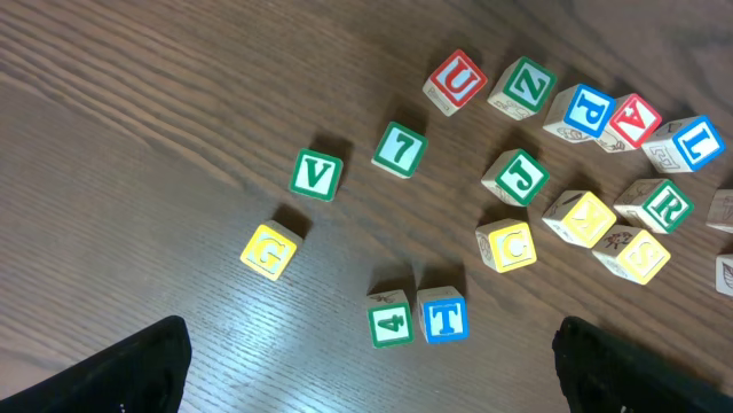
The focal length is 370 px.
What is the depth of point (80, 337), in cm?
28.8
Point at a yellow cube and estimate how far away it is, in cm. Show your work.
Location: (273, 244)
Edges: (252, 237), (289, 261)
Apparent size = √((289 − 252)² + (261 − 237)²) = 44 px
True size ≈ 3.0 cm
Depth = focal length × true size / apparent size = 370 × 3.0 / 44 = 25.2 cm
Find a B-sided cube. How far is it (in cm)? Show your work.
Location: (515, 178)
Edges: (496, 161), (535, 193)
Apparent size = √((535 − 496)² + (193 − 161)²) = 50 px
True size ≈ 3.5 cm
Depth = focal length × true size / apparent size = 370 × 3.5 / 50 = 25.9 cm
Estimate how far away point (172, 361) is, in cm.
8.9
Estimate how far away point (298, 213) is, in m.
0.29
